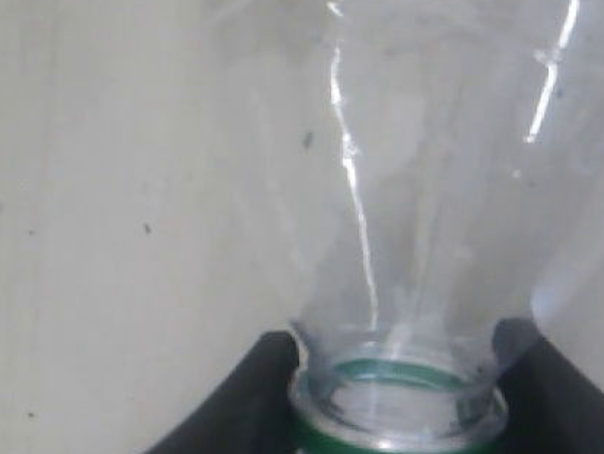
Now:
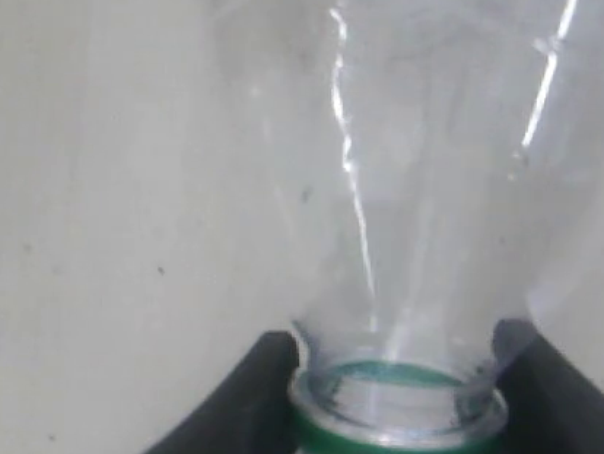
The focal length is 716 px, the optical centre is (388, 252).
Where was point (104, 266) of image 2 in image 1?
[84, 225]
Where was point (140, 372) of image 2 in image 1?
[129, 342]
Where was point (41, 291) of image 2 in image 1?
[17, 255]
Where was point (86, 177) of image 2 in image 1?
[60, 126]
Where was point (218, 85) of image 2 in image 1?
[202, 16]
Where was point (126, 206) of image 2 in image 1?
[105, 158]
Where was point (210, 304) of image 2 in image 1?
[203, 264]
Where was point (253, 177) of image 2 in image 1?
[245, 120]
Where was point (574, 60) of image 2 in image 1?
out of view
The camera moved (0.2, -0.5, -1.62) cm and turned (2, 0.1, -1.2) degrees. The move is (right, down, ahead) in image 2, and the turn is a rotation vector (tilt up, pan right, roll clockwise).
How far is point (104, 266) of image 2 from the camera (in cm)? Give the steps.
In image 1: (84, 225)
Lens distortion: small
Corrected for the turn = (84, 225) rotated by (-2, -0.1, 1.2) degrees = (83, 244)
Parallax in y = 244 − 266 = -22 px
Pixels from centre = 244 − 252 = -8 px
Depth = (focal length × move down − pixels from centre × move ahead) ÷ parallax = (716 × (-0.5) − (-8) × (-1.62)) ÷ (-22) = (-358 − 12.96) ÷ (-22) = -370.96 ÷ (-22) = 16.9 cm
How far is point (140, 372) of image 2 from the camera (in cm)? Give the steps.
In image 1: (129, 342)
Lens distortion: small
Corrected for the turn = (129, 342) rotated by (-2, -0.1, 1.2) degrees = (124, 362)
Parallax in x = 124 − 140 = -16 px
Pixels from centre = 124 − 388 = -264 px
Depth = (focal length × move right − pixels from centre × move ahead) ÷ parallax = (716 × 0.2 − (-264) × (-1.62)) ÷ (-16) = (143.2 − 427.68) ÷ (-16) = -284.48 ÷ (-16) = 17.8 cm
